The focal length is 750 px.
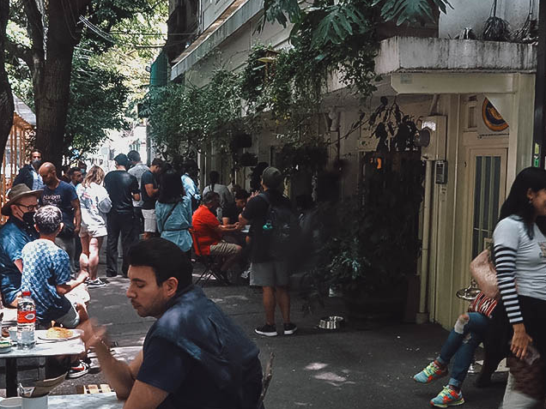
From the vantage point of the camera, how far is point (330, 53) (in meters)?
7.34

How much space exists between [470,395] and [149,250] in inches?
154

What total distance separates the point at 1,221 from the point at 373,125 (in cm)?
657

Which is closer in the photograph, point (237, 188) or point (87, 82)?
point (237, 188)

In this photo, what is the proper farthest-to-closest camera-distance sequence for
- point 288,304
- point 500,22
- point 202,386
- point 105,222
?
point 105,222, point 288,304, point 500,22, point 202,386

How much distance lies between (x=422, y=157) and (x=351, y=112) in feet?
9.40

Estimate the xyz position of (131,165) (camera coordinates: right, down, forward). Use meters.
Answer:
(-2.56, -0.71, 13.71)

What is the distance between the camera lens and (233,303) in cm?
1017

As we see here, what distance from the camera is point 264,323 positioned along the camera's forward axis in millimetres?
8668

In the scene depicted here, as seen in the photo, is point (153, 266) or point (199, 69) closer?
point (153, 266)

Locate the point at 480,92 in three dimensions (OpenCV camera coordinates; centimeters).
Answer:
(190, -103, 681)

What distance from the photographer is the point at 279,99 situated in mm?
9076

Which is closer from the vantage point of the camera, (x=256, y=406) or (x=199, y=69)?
(x=256, y=406)

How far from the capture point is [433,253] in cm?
835

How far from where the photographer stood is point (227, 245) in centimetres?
1138

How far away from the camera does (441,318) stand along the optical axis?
27.4 feet

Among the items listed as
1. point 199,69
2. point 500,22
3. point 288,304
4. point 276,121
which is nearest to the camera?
point 500,22

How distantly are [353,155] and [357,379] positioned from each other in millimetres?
5091

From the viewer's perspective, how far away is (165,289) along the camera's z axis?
3.12m

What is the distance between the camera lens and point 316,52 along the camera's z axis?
25.5ft

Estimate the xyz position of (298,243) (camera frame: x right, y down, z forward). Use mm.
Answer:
(304, 471, 8877)

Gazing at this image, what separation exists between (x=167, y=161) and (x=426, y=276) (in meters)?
9.02

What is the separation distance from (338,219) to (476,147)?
5.90ft
